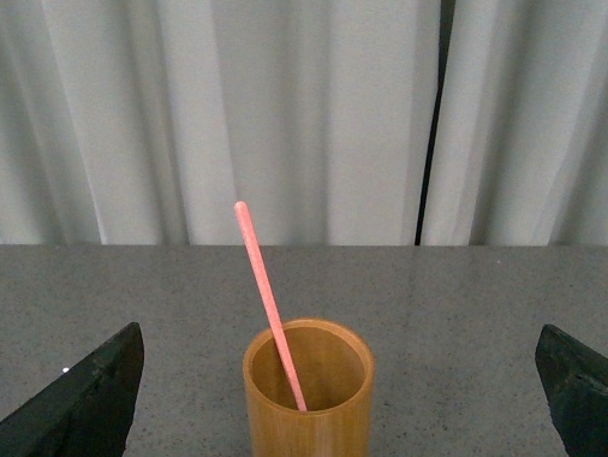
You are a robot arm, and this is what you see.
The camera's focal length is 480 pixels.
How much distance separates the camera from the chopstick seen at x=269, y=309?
31.6 centimeters

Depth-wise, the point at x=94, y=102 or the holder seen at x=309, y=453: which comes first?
The holder seen at x=309, y=453

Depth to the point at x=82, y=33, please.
51.1 centimeters

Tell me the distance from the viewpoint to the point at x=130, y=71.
56.3 centimeters

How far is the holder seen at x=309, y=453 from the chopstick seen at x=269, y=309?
9.0 centimeters

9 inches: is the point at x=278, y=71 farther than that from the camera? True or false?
True

